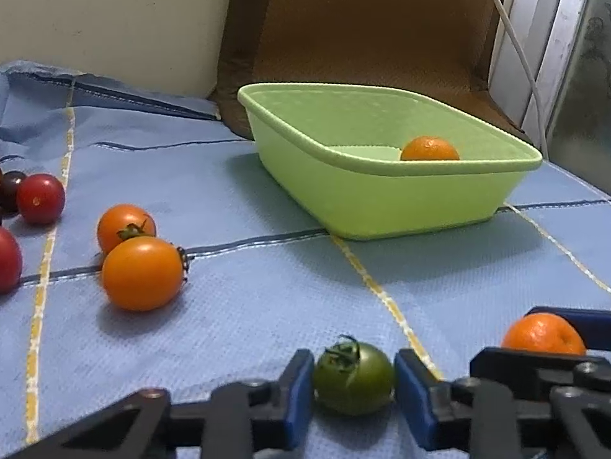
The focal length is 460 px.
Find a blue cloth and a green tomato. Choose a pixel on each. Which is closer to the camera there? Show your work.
Blue cloth: at (239, 299), depth ~ 20.0 cm
Green tomato: at (353, 378), depth ~ 14.5 cm
Compare the depths: 14.5 < 20.0
Answer: green tomato
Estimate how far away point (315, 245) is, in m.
0.25
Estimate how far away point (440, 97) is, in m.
0.57
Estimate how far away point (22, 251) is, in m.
0.19
